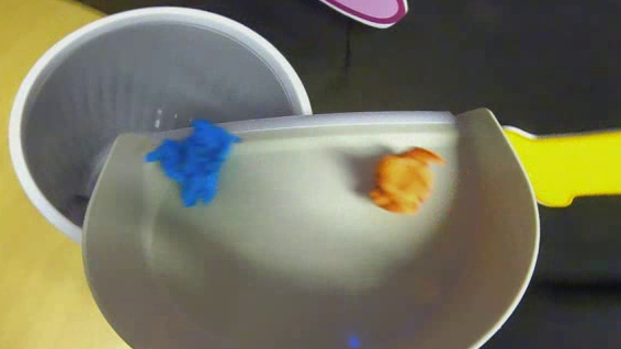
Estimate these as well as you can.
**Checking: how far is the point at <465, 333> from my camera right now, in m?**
Approximately 0.115 meters

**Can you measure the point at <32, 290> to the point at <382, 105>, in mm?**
Approximately 482 millimeters

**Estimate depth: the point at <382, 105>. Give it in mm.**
Approximately 356 millimeters

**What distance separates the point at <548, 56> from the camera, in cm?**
Approximately 20.0 centimeters

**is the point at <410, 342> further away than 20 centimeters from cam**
No

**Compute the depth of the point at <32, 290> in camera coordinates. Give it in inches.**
Approximately 12.2 inches

